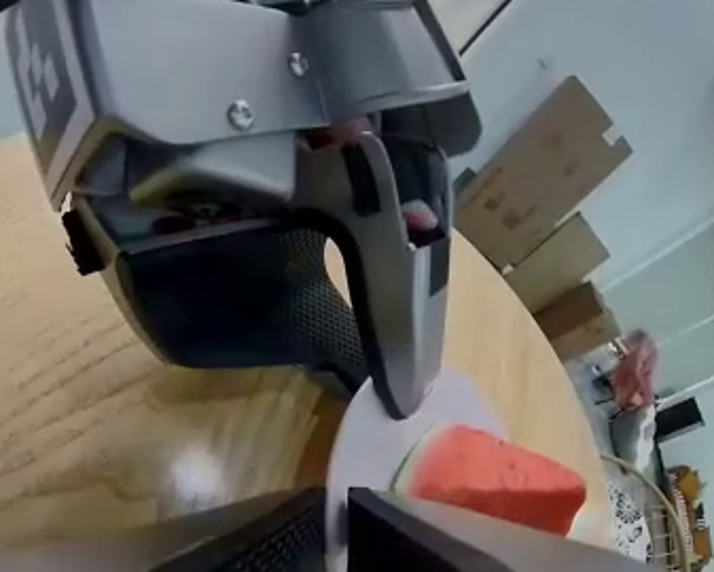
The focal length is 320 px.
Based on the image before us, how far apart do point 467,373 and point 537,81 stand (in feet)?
7.631

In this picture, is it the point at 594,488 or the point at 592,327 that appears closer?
the point at 594,488

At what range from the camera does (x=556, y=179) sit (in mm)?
1858

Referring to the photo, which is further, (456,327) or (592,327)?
(592,327)

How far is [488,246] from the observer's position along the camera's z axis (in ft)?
7.336

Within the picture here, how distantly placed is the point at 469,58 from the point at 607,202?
1446 millimetres

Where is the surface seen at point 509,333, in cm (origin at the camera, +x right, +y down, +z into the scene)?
(14.0, 4.1, 27.8)

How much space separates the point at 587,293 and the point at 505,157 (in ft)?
4.811

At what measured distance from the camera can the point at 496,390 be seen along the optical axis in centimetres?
21.4

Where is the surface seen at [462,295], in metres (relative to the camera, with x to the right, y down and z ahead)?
(0.089, 0.007, 0.264)

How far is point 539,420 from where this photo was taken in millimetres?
228

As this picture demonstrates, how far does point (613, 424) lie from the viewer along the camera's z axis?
292.2cm

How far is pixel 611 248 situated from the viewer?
7.760 ft

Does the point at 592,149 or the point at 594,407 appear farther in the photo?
the point at 594,407

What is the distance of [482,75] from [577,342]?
7.207 feet

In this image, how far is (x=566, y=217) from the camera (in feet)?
7.420

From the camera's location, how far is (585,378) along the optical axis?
10.126ft

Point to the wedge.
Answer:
[496, 471]
